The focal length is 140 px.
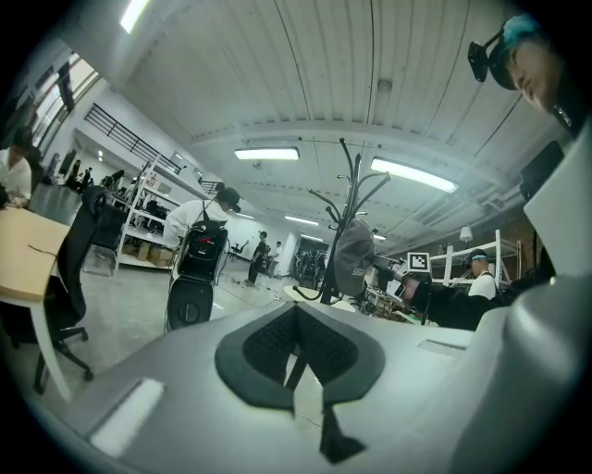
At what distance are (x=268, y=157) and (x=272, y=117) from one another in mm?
610

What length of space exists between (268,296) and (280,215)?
10.049ft

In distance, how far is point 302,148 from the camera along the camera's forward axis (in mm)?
2126

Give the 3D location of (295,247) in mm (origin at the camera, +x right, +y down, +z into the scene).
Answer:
(-50, 515, 5655)

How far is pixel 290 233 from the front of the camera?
5.498 metres

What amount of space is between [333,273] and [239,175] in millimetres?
4018

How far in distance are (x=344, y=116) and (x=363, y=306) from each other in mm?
5231

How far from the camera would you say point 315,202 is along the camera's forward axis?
12.751 ft

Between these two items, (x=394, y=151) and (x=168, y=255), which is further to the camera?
(x=168, y=255)

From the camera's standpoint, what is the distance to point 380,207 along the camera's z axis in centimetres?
306.2

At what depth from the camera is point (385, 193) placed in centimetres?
250.8

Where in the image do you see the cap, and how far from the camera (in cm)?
[351, 259], 43.5 cm

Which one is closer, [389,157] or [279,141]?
[389,157]

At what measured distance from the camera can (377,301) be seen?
3916 millimetres

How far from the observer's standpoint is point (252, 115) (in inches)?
64.86

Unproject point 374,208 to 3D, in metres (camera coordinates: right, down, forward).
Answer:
(1.885, -0.640, 3.133)

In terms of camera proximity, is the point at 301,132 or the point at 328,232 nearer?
the point at 301,132

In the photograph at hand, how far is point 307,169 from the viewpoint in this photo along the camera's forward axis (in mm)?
2662
